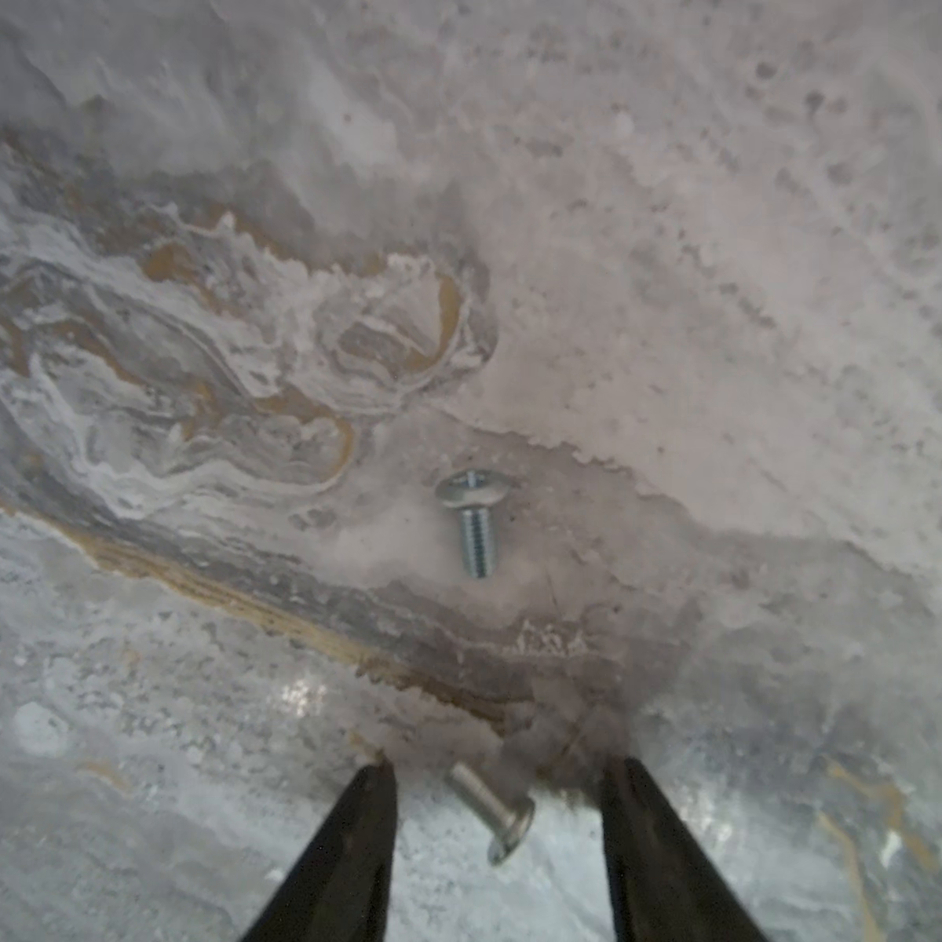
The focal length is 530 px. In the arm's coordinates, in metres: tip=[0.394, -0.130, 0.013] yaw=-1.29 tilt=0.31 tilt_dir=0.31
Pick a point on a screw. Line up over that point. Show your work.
Screw: at (503, 812)
Spot straight below the gripper: (498, 778)
Offset right in the picture: about 0.000 m
Offset up in the picture: about -0.006 m
Picture right, in the arm's axes = (cos(yaw), sin(yaw)) = (cos(-1.29), sin(-1.29)) = (0.277, -0.961)
Picture up, in the arm's axes = (-sin(yaw), cos(yaw)) = (0.961, 0.277)
Move = offset right * picture right + offset up * picture up = 0.000 * (0.277, -0.961) + (-0.006) * (0.961, 0.277) = (-0.006, -0.002) m
New position = tip + move = (0.394, -0.130) + (-0.006, -0.002) = (0.388, -0.132) m
Length of the move = sqrt((-0.006)^2 + (-0.002)^2) = 0.006 m
Lined up already (within 0.02 m)? 0.006 < 0.02, so yes
